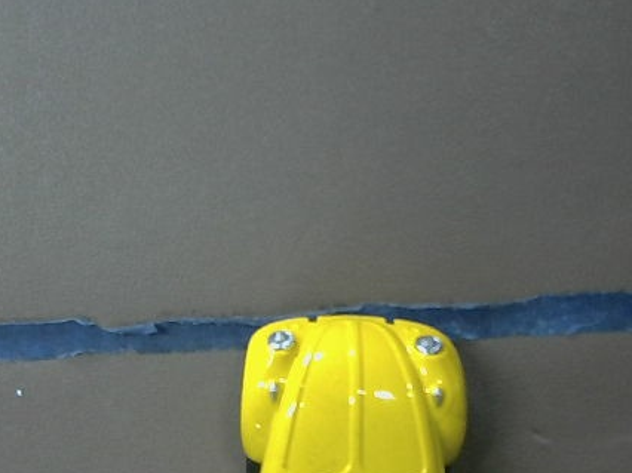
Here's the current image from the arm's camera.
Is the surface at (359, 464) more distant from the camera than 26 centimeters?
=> No
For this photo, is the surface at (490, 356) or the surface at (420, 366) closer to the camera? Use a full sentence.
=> The surface at (490, 356) and the surface at (420, 366) differ in depth, and the closer of them is the surface at (420, 366).
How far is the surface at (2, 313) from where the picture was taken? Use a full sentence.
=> In camera coordinates, the surface at (2, 313) has a depth of 16.4 centimeters.
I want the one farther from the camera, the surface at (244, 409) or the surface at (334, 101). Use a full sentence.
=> For the surface at (244, 409) versus the surface at (334, 101), the deeper object is the surface at (334, 101).
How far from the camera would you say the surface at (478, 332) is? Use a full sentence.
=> The picture puts the surface at (478, 332) at a depth of 16.2 centimeters.
